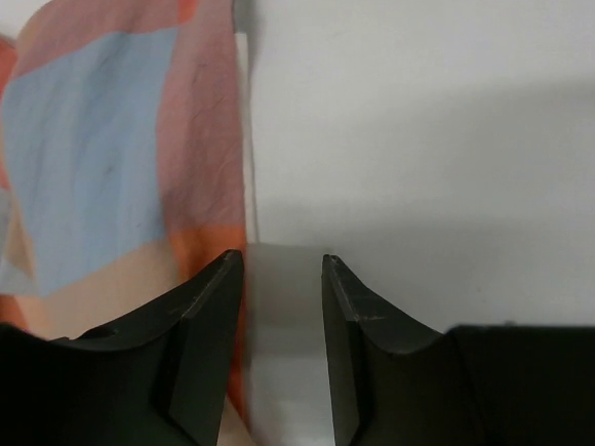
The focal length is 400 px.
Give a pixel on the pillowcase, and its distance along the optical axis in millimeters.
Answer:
[101, 144], 167 millimeters

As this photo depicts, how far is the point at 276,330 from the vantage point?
0.156 m

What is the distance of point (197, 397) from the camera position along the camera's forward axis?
88 mm

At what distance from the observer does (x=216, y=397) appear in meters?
0.109

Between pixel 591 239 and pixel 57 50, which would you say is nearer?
pixel 591 239

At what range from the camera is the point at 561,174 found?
0.133 m

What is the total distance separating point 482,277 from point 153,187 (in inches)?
5.01

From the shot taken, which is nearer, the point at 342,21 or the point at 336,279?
the point at 336,279

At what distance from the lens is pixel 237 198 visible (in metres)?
0.155

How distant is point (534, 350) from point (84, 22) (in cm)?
21.2

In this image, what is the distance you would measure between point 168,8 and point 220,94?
53mm

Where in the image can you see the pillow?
(430, 121)

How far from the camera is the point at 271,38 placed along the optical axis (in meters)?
0.156

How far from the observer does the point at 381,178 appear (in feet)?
0.478

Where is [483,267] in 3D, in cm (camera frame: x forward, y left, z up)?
(13.9, -6.6, -1.6)

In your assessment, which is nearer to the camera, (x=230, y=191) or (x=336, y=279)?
(x=336, y=279)

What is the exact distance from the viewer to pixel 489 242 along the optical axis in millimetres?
139

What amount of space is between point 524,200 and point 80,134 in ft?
0.583

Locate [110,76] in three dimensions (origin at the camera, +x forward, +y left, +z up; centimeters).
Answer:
(16.9, 8.1, 6.3)
